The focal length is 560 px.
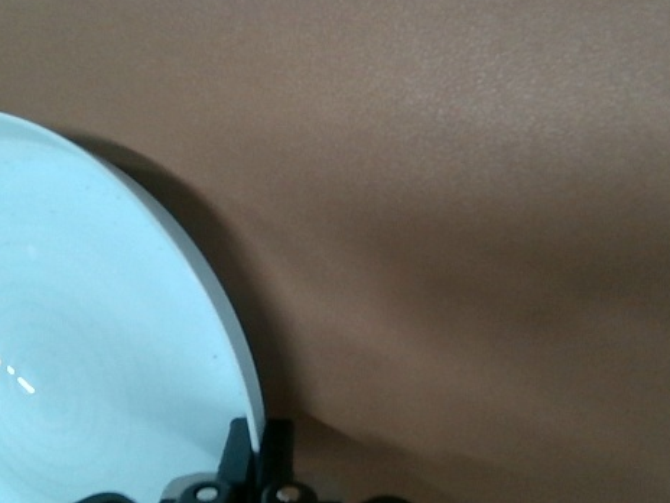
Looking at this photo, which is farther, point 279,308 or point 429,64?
point 279,308

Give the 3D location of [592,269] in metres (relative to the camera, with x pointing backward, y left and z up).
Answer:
(-0.130, -0.058, -0.004)

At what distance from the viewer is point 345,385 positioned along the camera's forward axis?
6.05 inches

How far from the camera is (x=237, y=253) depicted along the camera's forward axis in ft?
0.520

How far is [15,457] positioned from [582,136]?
0.209 m

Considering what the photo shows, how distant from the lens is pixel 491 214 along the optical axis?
13.5 centimetres

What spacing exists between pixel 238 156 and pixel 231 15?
0.038 meters

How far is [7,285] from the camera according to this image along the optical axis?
17.9 cm

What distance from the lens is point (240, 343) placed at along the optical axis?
0.147 metres

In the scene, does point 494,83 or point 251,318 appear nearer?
point 494,83

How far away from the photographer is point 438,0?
0.434ft

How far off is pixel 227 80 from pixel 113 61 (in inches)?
1.56

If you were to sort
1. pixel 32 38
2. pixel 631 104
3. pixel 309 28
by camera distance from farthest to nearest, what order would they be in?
pixel 32 38 → pixel 309 28 → pixel 631 104

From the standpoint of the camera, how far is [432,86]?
0.135 m

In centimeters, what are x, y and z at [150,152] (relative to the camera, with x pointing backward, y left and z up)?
(-16.3, 5.5, 2.9)

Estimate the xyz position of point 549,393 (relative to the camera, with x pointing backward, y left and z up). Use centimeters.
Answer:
(-13.7, -5.1, -3.4)

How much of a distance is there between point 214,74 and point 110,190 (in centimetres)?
4.3

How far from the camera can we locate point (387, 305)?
147 mm

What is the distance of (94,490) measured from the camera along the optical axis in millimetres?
182

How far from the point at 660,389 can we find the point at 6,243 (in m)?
0.188

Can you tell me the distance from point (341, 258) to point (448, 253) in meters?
0.028

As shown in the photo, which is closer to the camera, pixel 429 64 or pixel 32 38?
pixel 429 64

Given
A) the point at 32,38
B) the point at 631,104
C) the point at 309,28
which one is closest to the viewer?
the point at 631,104
